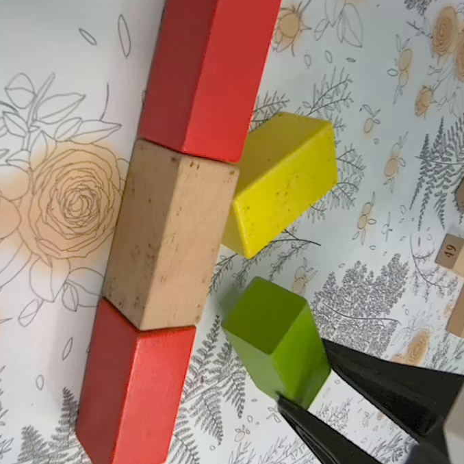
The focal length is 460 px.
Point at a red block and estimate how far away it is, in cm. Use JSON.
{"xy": [219, 18], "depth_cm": 14.5}
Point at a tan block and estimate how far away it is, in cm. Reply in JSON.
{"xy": [178, 186], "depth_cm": 15.3}
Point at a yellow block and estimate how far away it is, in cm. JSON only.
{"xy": [287, 163], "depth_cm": 18.4}
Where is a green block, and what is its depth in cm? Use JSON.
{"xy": [269, 326], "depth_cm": 20.9}
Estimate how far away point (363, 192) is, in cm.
27.9
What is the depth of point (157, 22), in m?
0.164
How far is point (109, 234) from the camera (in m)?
0.178
